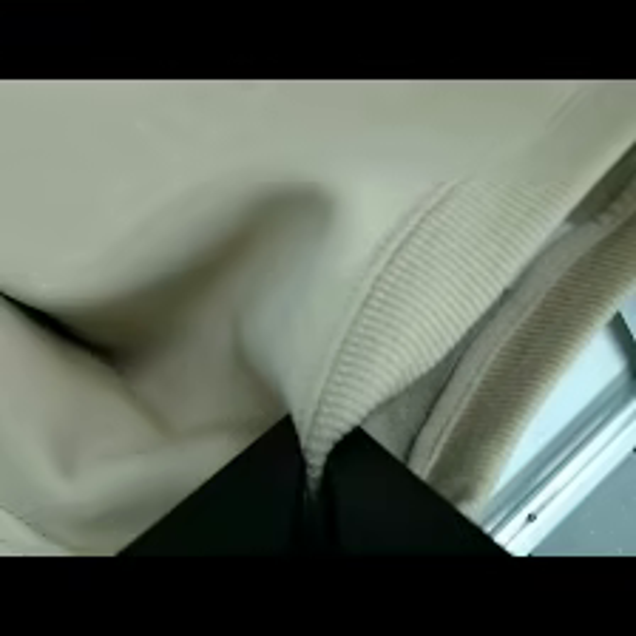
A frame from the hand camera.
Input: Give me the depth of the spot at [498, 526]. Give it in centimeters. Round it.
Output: roughly 53 centimeters
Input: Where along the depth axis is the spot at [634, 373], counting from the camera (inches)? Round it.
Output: roughly 21 inches
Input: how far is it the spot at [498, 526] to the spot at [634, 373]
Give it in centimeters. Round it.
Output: roughly 16 centimeters
